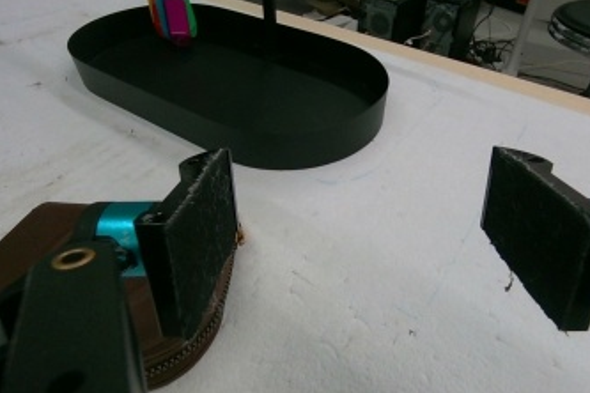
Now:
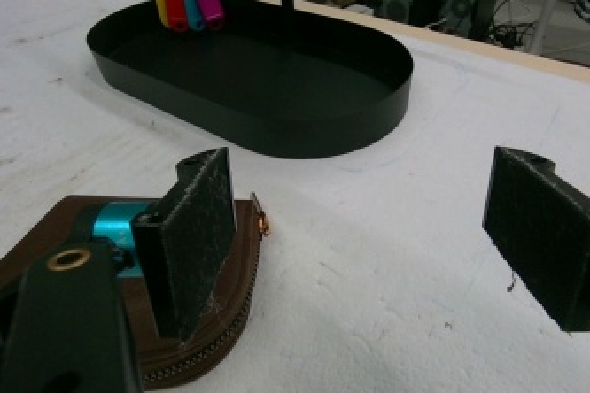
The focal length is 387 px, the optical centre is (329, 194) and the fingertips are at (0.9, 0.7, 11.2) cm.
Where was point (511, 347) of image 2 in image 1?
[469, 354]
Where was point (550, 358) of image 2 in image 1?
[504, 364]
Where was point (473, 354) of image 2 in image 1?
[434, 360]
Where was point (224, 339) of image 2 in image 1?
[196, 344]
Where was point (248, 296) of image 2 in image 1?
[221, 303]
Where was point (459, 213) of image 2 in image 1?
[428, 225]
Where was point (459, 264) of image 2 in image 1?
[425, 275]
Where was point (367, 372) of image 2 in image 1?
[333, 377]
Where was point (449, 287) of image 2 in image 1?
[414, 296]
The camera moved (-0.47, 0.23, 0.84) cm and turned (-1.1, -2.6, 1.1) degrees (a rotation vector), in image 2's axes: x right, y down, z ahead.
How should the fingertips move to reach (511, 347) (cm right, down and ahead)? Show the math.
In image 1: (469, 354)
Lens distortion: small
Corrected for the turn = (469, 354) rotated by (1.1, 2.6, -1.1) degrees = (491, 345)
Shift in x = 491 - 511 = -20 px
Pixels from centre = 491 - 329 = 162 px
Depth = (focal length * move right - pixels from centre * move ahead) / shift = (387 * (-0.47) - 162 * 0.84) / (-20) = (-181.89 - 136.08) / (-20) = -317.97 / (-20) = 15.9 cm
Right of the camera ~ 7.6 cm
Down from the camera ~ 6.4 cm
Offset = (right, down, depth) - fingertips = (7.6, 6.4, 15.9) - (0.9, 0.7, 11.2) = (6.7, 5.7, 4.7) cm
Between the fingers? no
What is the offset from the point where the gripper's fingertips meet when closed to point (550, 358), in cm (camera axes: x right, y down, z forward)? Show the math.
In image 1: (504, 364)
Lens distortion: small
Corrected for the turn = (504, 364) rotated by (1.1, 2.6, -1.1) degrees = (527, 355)
Shift in x = 527 - 550 = -23 px
Pixels from centre = 527 - 329 = 198 px
Depth = (focal length * move right - pixels from centre * move ahead) / shift = (387 * (-0.47) - 198 * 0.84) / (-23) = (-181.89 - 166.32) / (-23) = -348.21 / (-23) = 15.1 cm
Right of the camera = (x - centre x) * depth / focal length = (550 - 329) * 15.1 / 387 = 8.6 cm
Down from the camera = (y - centre y) * depth / focal length = (358 - 194) * 15.1 / 387 = 6.4 cm
Offset = (right, down, depth) - fingertips = (8.6, 6.4, 15.1) - (0.9, 0.7, 11.2) = (7.7, 5.7, 3.9) cm
Between the fingers? no
